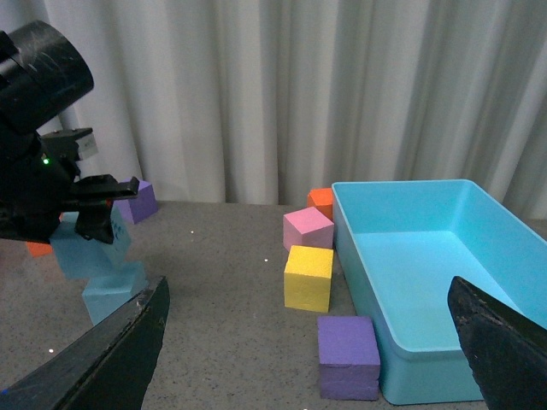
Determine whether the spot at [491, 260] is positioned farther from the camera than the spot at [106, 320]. yes
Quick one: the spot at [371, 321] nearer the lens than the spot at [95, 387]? no
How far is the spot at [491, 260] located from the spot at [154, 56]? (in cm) 63.6cm
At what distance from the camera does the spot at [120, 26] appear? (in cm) 57.1cm
